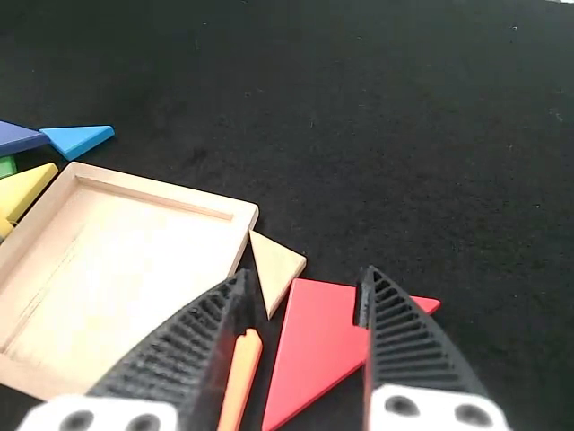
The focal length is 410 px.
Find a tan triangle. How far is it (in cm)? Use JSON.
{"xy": [274, 270], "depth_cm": 19.1}
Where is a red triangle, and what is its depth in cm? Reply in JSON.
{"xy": [324, 340], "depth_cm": 17.1}
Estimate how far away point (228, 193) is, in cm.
22.3
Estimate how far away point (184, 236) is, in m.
0.21
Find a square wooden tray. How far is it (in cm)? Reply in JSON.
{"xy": [117, 277], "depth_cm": 19.7}
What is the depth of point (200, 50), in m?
0.29
